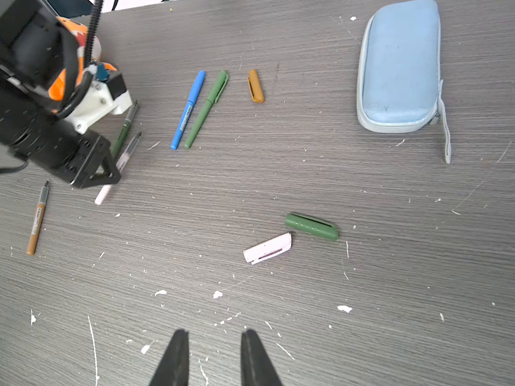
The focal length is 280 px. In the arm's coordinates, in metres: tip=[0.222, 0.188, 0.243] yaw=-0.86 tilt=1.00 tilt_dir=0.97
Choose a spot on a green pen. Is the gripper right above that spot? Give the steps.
Green pen: at (221, 81)
Where the gripper would land: (298, 340)
Offset right in the picture ≈ -0.071 m
Offset up in the picture ≈ 0.346 m
Picture right, in the arm's axes = (cos(yaw), sin(yaw)) = (cos(-0.86), sin(-0.86)) = (0.652, -0.758)
Picture up, in the arm's axes = (-sin(yaw), cos(yaw)) = (0.758, 0.652)
Move = offset right × picture right + offset up × picture up = -0.071 × (0.652, -0.758) + 0.346 × (0.758, 0.652) = (0.216, 0.279) m
Goal = tip + move = (0.222, 0.188) + (0.216, 0.279) = (0.438, 0.467) m
Length of the move = √(0.216² + 0.279²) = 0.353 m
Lined up (within 0.02 m)? 0.353 ≥ 0.02, so no
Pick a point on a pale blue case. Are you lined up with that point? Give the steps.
Pale blue case: at (400, 102)
Where the gripper would land: (298, 340)
Offset right in the picture ≈ 0.145 m
Offset up in the picture ≈ 0.217 m
Picture right, in the arm's axes = (cos(yaw), sin(yaw)) = (cos(-0.86), sin(-0.86)) = (0.652, -0.758)
Picture up, in the arm's axes = (-sin(yaw), cos(yaw)) = (0.758, 0.652)
Move = offset right × picture right + offset up × picture up = 0.145 × (0.652, -0.758) + 0.217 × (0.758, 0.652) = (0.259, 0.032) m
Goal = tip + move = (0.222, 0.188) + (0.259, 0.032) = (0.481, 0.220) m
Length of the move = √(0.259² + 0.032²) = 0.261 m
Lined up (within 0.02 m)? 0.261 ≥ 0.02, so no
